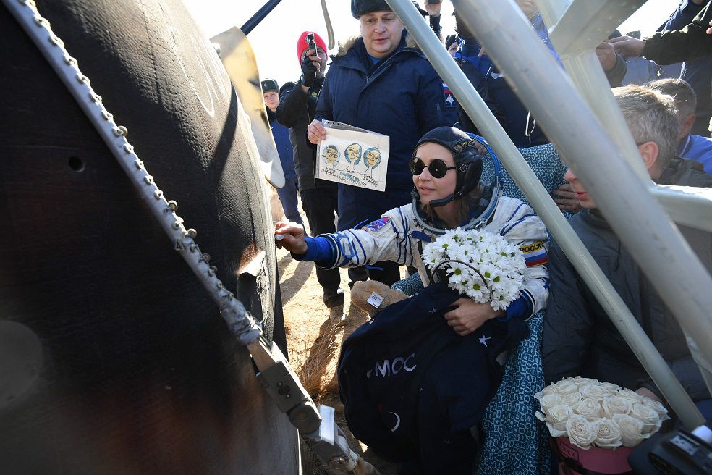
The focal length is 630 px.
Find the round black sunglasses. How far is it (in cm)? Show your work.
Pixel: (432, 167)
Edges: (408, 165), (456, 167)
Span in the image = sqrt((456 - 408)^2 + (167 - 165)^2) = 48 px
Physical span: about 15.3 cm
Distance = focal length * physical span / span in the image = 630 * 15.3 / 48 = 200.8 cm
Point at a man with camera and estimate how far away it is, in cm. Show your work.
Pixel: (304, 153)
Edges: (300, 35), (333, 316)
Span in the image = sqrt((333 - 300)^2 + (316 - 35)^2) = 283 px
Physical span: about 140.8 cm
Distance = focal length * physical span / span in the image = 630 * 140.8 / 283 = 313.4 cm
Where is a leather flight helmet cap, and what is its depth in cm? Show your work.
Pixel: (460, 158)
Edges: (446, 127), (469, 192)
Span in the image = sqrt((469 - 446)^2 + (192 - 127)^2) = 69 px
Physical span: about 22.0 cm
Distance = focal length * physical span / span in the image = 630 * 22.0 / 69 = 200.9 cm
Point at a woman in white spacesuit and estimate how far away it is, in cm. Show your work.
Pixel: (431, 218)
Edges: (277, 224), (546, 233)
Span in the image = sqrt((546 - 277)^2 + (233 - 224)^2) = 269 px
Physical span: about 85.9 cm
Distance = focal length * physical span / span in the image = 630 * 85.9 / 269 = 201.2 cm
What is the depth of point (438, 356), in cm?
183.4
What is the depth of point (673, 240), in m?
1.00
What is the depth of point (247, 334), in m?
1.25
